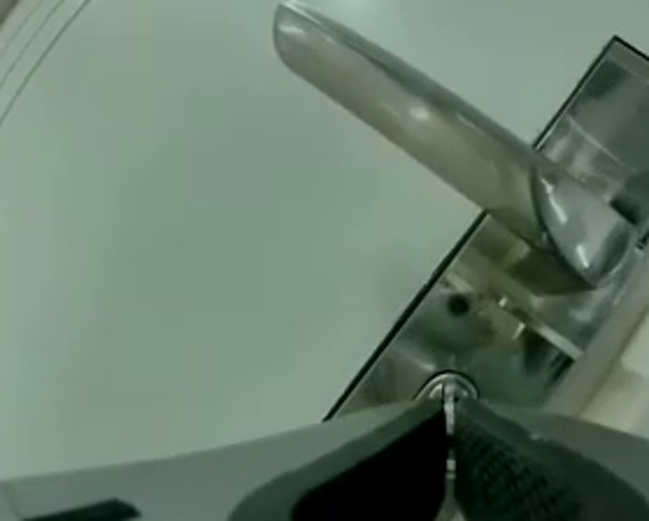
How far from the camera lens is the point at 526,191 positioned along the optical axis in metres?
0.075

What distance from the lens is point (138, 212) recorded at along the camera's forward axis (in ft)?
0.694

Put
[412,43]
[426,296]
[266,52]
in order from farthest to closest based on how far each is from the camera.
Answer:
1. [266,52]
2. [412,43]
3. [426,296]

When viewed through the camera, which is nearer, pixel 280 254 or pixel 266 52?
pixel 280 254

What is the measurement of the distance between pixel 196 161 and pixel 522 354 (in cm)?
19.1

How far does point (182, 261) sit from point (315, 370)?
91 millimetres

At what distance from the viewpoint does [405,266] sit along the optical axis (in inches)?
5.89

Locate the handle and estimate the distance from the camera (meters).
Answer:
(408, 119), 0.095 meters

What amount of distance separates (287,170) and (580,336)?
0.502 ft

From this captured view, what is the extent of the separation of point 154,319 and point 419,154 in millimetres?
166

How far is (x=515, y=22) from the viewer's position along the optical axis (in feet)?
0.477

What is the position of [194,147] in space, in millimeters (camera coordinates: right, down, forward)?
(-77, -62, 203)

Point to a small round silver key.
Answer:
(447,394)

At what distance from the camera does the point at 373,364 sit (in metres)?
0.147

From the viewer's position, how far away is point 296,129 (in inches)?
7.10

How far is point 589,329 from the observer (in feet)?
0.345

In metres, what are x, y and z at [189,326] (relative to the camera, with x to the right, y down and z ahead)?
(-0.069, 0.033, 0.186)

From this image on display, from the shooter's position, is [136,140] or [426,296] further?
[136,140]

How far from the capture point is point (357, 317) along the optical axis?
0.154 meters
